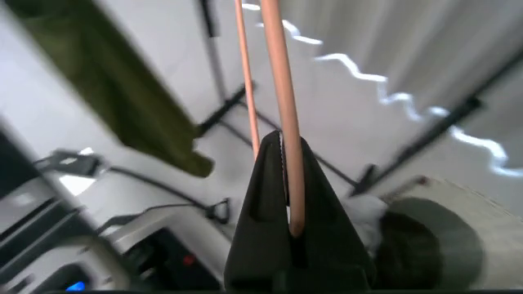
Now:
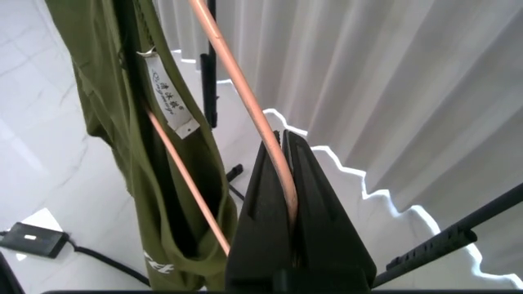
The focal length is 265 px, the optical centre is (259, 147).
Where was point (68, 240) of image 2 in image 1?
[101, 162]
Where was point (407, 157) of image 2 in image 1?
[429, 52]
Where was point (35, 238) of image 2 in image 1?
[75, 160]
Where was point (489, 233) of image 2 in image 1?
[516, 127]
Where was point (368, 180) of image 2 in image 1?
[387, 84]
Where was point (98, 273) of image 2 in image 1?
[133, 188]
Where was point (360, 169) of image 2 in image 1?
[379, 74]
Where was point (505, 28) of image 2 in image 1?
out of view
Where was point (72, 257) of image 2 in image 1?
[108, 175]
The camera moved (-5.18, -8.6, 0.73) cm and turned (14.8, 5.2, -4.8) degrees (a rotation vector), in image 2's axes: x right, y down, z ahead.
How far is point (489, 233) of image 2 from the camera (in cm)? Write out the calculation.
In image 1: (516, 127)
Lens distortion: too large to triangulate
Depth ≈ 113.8 cm
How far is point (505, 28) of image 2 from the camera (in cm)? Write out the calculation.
In image 1: out of view, so can't triangulate
Depth ≈ 74.6 cm
